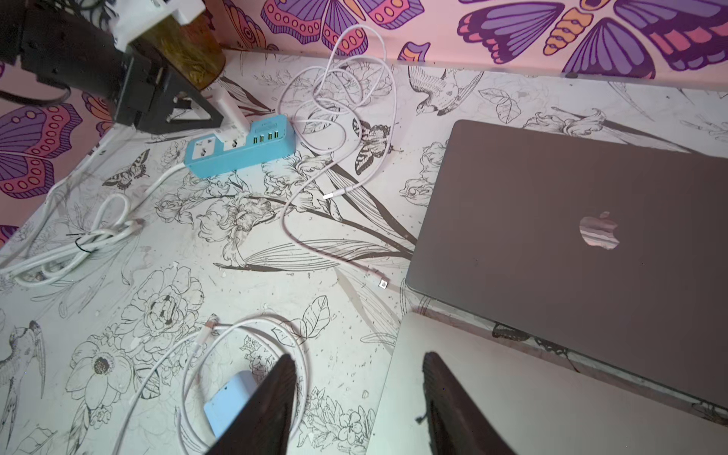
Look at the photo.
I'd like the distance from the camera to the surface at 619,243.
~0.231 metres
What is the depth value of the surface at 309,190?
~0.341 metres
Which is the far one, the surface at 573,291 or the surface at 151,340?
the surface at 151,340
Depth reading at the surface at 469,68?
~0.393 metres
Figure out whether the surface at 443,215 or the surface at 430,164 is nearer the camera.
the surface at 443,215
